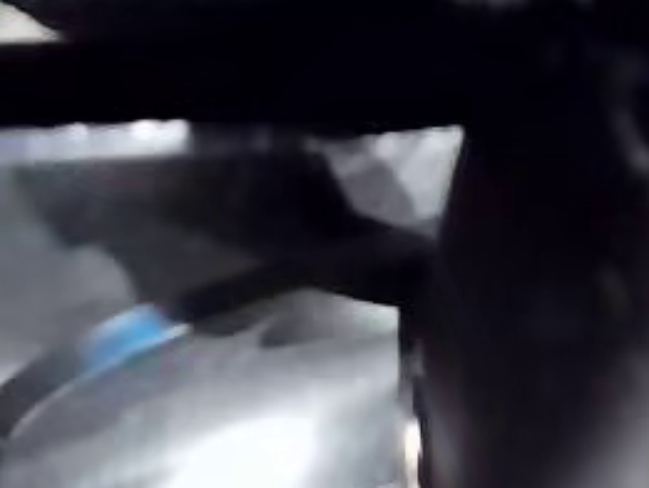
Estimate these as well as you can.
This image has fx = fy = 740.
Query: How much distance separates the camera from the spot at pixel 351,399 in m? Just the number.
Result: 0.137
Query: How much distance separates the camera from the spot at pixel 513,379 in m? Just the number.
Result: 0.058
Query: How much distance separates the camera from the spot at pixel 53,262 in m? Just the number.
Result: 0.095
